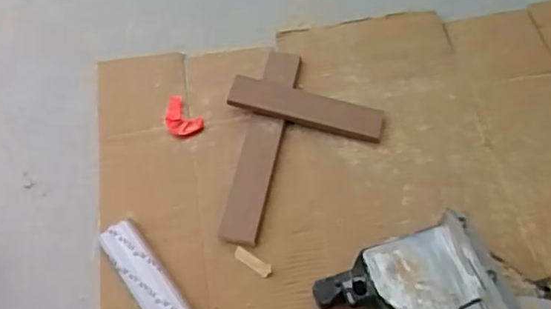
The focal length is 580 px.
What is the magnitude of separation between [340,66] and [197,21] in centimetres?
25.6

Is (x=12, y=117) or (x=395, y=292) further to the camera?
(x=12, y=117)

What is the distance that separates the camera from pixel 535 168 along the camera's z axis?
748 mm

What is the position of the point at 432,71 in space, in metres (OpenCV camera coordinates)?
(0.224, -0.119, 0.833)

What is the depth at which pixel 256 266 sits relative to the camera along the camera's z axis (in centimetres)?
69.8

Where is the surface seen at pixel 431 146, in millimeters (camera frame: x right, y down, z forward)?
(207, -11, 771)

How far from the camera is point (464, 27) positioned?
87.7 centimetres

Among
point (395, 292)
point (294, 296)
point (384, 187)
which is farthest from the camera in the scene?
point (384, 187)

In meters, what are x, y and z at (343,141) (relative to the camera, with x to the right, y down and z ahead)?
(0.091, -0.017, 0.781)

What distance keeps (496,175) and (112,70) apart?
0.560m

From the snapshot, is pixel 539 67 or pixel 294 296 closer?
pixel 294 296

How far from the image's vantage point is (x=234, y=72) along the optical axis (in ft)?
2.755

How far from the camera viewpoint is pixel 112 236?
2.340 feet

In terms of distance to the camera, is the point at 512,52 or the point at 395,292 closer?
the point at 395,292

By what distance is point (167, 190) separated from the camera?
74.8cm

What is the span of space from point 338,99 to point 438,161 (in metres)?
0.160

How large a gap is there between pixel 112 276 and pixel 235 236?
15.7 cm

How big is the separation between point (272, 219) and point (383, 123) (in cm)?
20.3

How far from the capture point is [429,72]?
834 millimetres

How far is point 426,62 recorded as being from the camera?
0.841 m

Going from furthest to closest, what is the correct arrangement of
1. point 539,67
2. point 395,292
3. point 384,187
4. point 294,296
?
point 539,67, point 384,187, point 294,296, point 395,292

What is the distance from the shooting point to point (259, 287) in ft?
2.254

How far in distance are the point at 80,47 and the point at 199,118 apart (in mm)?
246
